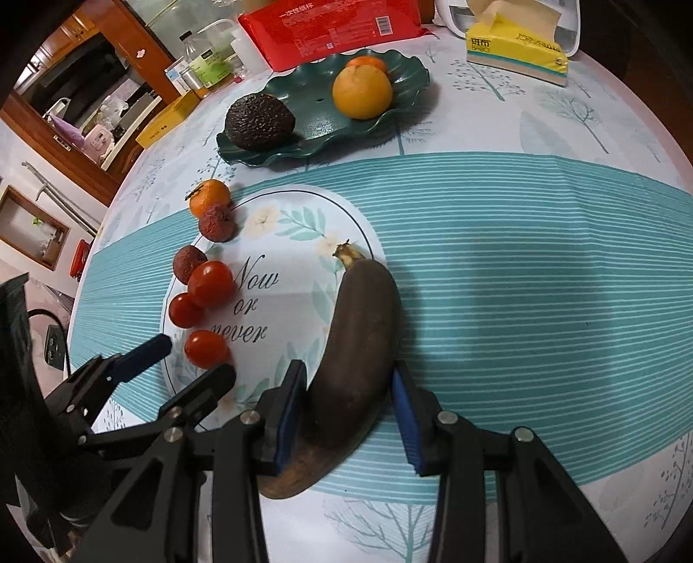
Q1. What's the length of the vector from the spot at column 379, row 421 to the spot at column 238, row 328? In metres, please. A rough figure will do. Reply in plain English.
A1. Just about 0.11 metres.

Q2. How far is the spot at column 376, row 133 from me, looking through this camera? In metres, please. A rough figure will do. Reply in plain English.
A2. It's roughly 0.20 metres from the lens.

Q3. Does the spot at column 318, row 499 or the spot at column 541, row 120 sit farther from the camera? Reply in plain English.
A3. That would be the spot at column 541, row 120.

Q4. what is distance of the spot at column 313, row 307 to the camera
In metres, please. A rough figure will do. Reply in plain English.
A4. About 0.16 metres.

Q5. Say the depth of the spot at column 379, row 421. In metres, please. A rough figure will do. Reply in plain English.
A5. Close to 0.13 metres.

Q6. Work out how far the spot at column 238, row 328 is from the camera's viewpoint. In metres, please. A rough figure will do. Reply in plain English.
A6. Roughly 0.17 metres from the viewpoint.

